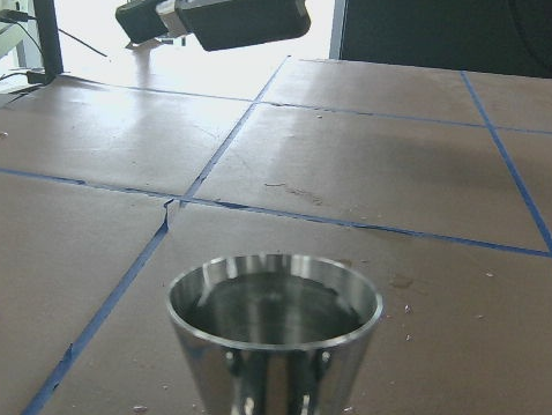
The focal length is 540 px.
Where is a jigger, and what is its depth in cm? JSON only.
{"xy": [269, 399], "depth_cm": 13.0}
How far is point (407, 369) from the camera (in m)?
0.402
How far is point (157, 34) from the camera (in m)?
0.295
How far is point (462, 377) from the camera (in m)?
0.395
